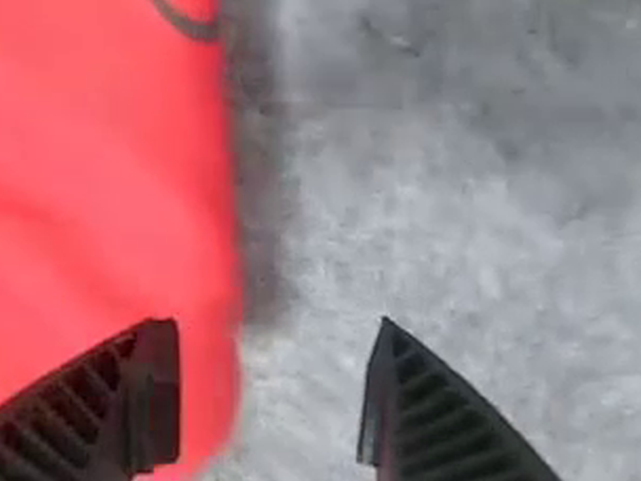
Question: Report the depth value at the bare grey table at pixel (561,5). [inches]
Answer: About 6 in

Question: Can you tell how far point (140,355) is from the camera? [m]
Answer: About 0.12 m

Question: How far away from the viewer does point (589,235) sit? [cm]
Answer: About 17 cm

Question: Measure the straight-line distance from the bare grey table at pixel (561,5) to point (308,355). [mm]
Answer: About 75 mm

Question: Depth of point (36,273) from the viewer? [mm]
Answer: About 153 mm

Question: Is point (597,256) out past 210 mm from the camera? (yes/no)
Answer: No

